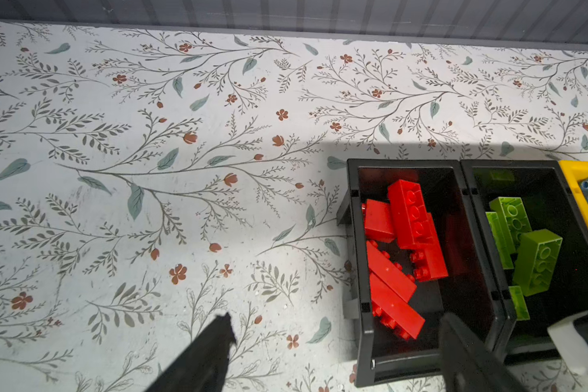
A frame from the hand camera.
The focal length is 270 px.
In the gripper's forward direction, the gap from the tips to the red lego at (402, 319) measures 105 millimeters.
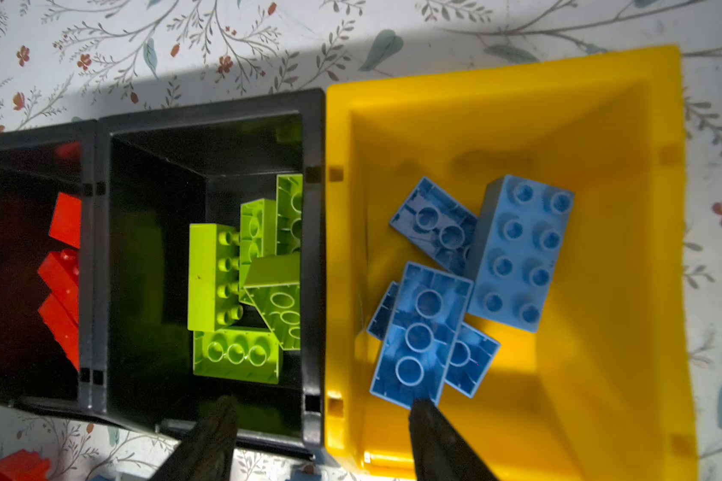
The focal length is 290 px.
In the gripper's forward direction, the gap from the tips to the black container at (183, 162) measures 129 millimeters.
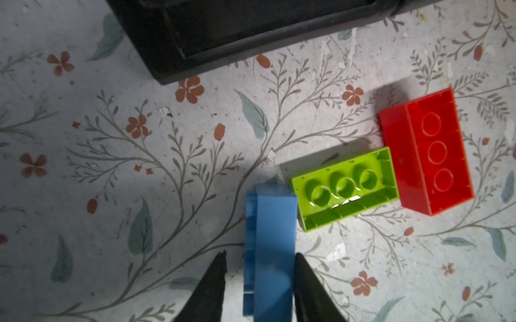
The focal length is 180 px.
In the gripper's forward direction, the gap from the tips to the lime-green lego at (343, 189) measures 31 millimeters.
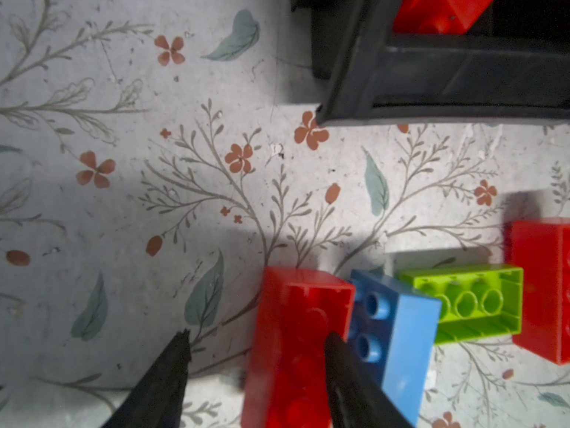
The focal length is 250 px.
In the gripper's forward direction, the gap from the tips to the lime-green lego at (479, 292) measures 31 millimeters.
